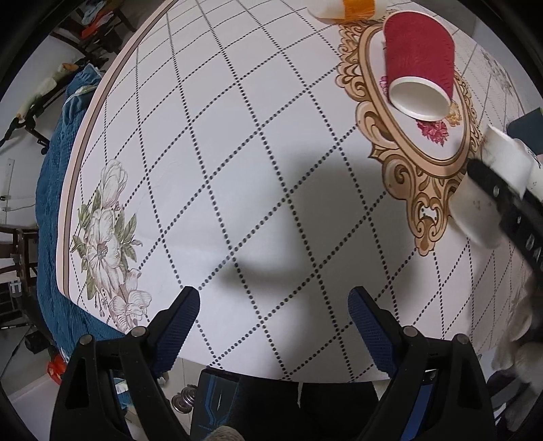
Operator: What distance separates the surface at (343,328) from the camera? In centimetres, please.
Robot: 16.4
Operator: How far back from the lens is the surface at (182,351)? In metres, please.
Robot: 0.173
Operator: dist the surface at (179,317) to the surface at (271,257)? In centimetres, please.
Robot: 9.6
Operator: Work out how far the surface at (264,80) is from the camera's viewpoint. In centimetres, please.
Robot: 16.8
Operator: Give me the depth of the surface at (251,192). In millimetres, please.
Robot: 169
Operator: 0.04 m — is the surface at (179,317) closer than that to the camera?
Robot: no
